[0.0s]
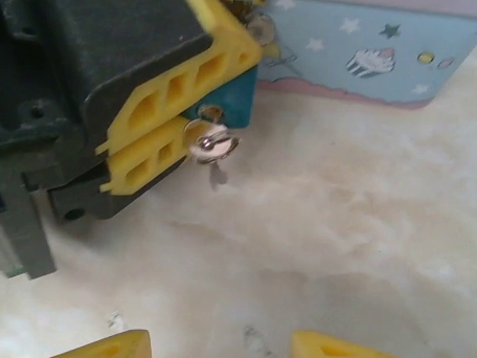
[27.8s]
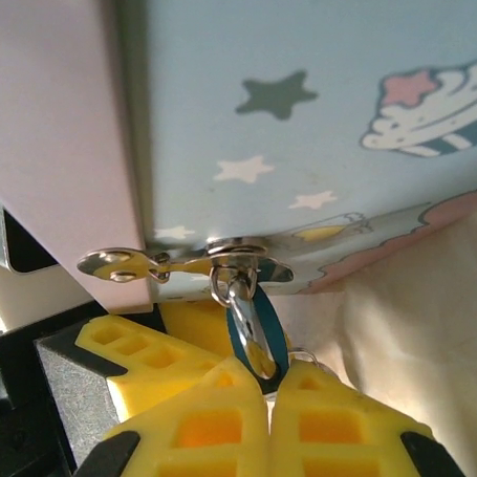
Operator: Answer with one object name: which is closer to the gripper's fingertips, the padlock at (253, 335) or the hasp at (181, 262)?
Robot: The padlock.
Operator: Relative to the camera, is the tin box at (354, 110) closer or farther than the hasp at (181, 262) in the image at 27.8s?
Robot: Closer.
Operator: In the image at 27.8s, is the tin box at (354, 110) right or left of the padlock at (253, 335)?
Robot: Right.
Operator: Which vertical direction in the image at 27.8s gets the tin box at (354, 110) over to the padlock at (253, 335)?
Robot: Down.
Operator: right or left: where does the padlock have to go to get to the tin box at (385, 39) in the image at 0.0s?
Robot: Right.
